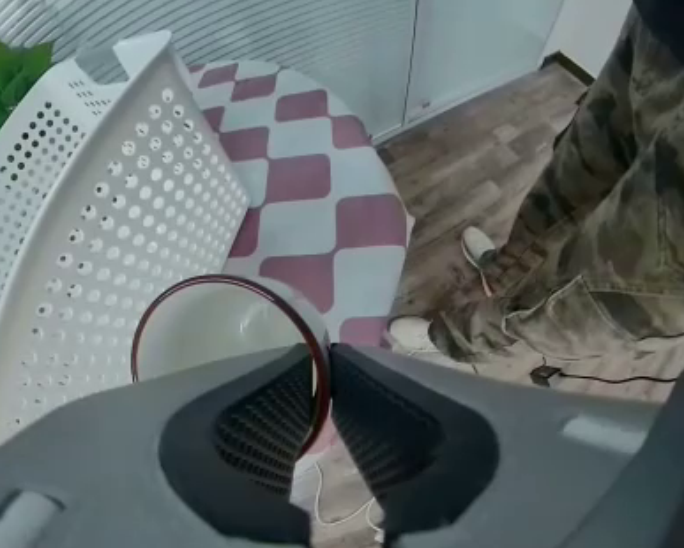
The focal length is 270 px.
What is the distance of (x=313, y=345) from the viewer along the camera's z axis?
0.360 feet

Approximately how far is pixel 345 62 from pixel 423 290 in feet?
2.680

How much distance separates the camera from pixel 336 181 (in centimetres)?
30.9

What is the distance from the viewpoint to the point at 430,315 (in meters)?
0.936

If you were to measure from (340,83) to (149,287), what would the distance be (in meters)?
0.844

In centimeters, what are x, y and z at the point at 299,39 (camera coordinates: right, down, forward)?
(-10.9, -61.4, 53.0)

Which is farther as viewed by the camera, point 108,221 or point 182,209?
point 182,209

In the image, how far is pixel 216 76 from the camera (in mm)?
392

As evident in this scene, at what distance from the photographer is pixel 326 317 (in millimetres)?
272

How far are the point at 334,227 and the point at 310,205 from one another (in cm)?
4.2

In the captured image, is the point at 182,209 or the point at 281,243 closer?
the point at 182,209

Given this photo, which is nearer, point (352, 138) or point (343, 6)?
point (352, 138)

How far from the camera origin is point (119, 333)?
0.539ft

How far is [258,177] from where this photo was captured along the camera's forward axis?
321mm

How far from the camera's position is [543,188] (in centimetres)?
41.1

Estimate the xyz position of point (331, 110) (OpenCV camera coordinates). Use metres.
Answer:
(-0.014, -0.237, 0.340)

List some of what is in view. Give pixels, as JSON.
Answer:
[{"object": "cup", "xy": [209, 334]}]

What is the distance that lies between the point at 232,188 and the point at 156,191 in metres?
0.104
